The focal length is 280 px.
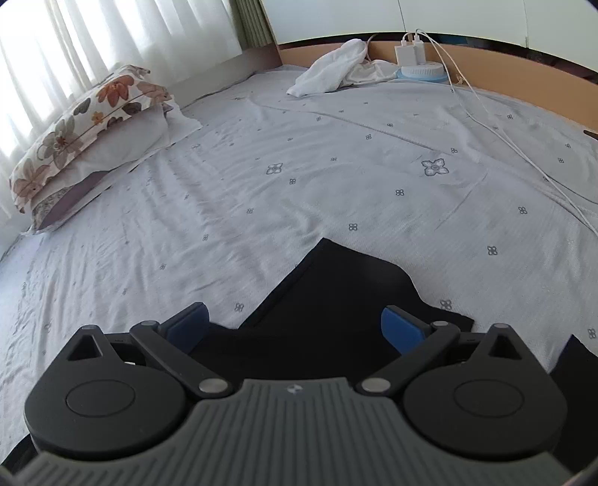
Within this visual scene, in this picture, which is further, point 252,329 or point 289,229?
point 289,229

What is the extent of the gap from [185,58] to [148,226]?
1074mm

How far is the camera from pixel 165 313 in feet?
1.047

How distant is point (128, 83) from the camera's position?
0.684 meters

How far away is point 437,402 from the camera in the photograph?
47mm

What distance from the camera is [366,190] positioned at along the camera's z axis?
364mm

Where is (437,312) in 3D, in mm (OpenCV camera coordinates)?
(124, 67, 217)

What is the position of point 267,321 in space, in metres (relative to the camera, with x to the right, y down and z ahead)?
(-0.029, 0.086, 0.270)

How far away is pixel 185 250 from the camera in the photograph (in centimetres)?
39.7

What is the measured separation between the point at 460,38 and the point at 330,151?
508mm

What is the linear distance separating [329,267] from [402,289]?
8.2 centimetres

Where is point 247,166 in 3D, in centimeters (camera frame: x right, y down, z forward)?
(-9.4, -13.4, 51.8)

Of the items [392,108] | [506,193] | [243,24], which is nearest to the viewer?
[506,193]

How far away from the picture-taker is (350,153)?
1.428 feet

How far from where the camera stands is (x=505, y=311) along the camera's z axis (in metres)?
0.190

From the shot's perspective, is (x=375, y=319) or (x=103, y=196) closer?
(x=375, y=319)

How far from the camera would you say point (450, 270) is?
24.2 centimetres

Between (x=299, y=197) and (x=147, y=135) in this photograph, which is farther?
(x=147, y=135)

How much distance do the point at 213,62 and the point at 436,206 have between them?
4.415 ft

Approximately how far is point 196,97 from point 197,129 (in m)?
0.556

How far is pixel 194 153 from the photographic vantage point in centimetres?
68.0

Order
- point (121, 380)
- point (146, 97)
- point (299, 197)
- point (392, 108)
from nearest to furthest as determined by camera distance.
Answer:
point (121, 380)
point (299, 197)
point (392, 108)
point (146, 97)

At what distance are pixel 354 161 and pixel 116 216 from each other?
0.564 meters
